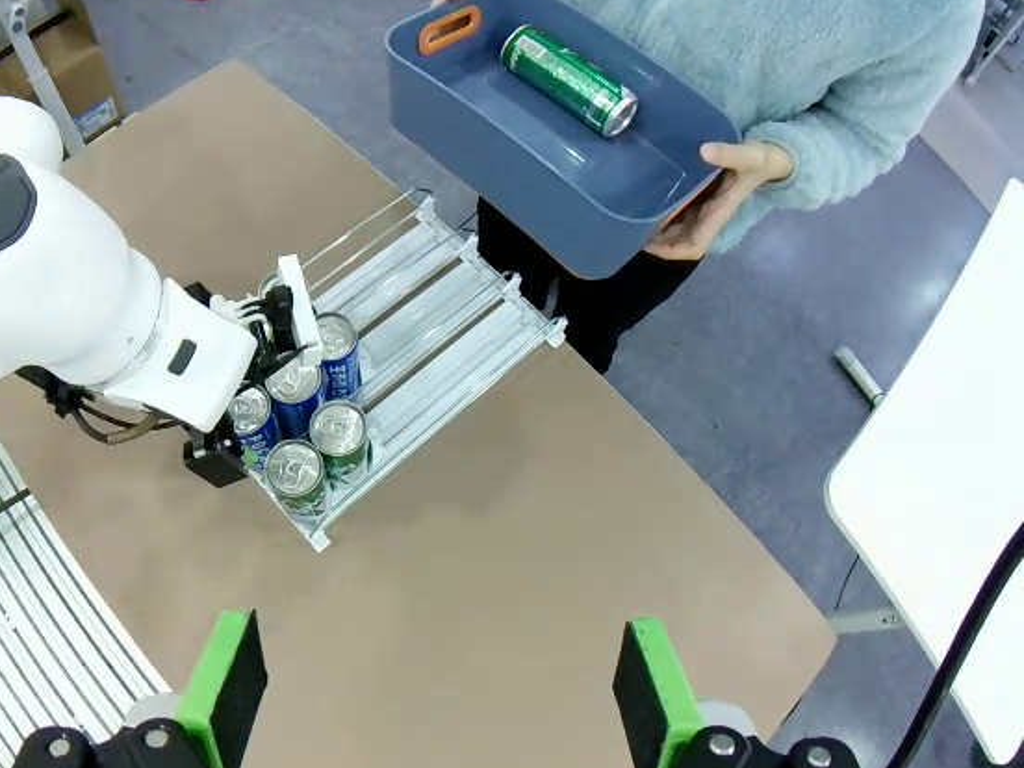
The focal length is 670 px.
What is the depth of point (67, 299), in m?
0.282
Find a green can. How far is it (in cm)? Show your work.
Position in the image: (338, 423)
Endpoints: (313, 446), (368, 437)
Span in the image = √((368 − 313)² + (446 − 437)²) = 56 px
True span ≈ 4.9 cm
Depth = focal length × true span ÷ span in the image = 670 × 4.9 ÷ 56 = 58.6 cm
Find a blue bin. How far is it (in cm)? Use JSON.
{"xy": [642, 177], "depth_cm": 62.0}
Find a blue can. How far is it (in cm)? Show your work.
Position in the image: (295, 386)
Endpoints: (274, 407), (323, 390)
Span in the image = √((323 − 274)² + (407 − 390)²) = 52 px
True span ≈ 4.7 cm
Depth = focal length × true span ÷ span in the image = 670 × 4.7 ÷ 52 = 60.6 cm
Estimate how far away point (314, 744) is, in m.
0.637
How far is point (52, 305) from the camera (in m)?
0.277
